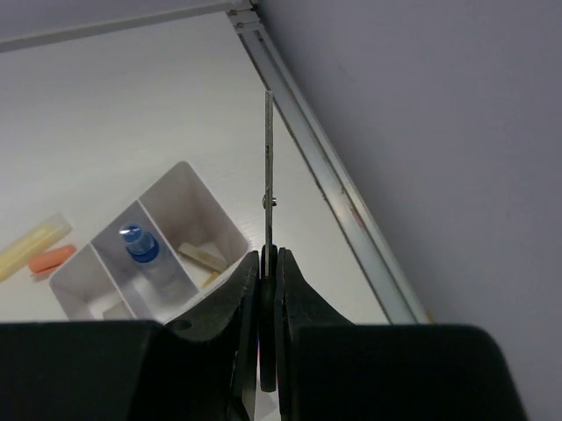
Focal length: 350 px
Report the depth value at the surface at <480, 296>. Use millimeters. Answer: approximately 333 millimeters
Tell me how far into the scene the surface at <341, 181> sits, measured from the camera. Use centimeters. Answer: approximately 45.9 centimeters
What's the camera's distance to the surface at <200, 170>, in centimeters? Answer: approximately 41.9 centimeters
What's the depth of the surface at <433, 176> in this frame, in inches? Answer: approximately 13.3 inches
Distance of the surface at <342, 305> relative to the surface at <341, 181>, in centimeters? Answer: approximately 16.4 centimeters
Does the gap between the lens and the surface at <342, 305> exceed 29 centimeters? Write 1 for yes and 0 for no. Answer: 1
